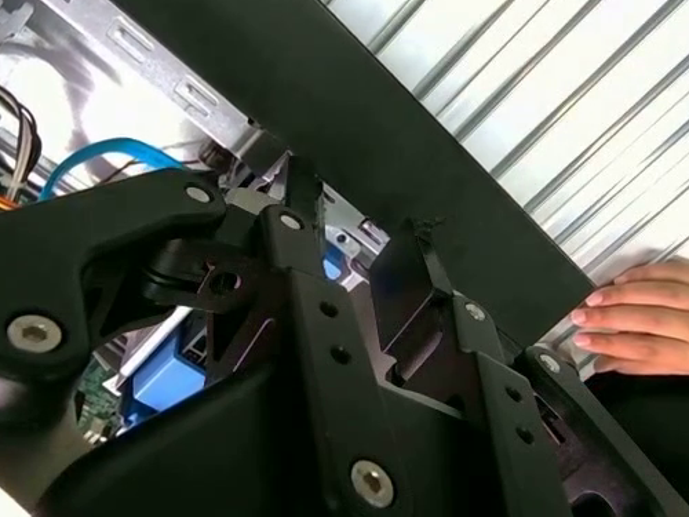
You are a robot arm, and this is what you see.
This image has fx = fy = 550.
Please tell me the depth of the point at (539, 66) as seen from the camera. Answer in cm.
34.3
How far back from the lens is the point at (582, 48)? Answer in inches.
13.5
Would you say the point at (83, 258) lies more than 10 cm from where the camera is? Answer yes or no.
no
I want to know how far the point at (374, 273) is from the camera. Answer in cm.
16.0
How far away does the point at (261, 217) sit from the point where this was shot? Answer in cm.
11.4
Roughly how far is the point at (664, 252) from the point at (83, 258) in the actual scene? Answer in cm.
45.2
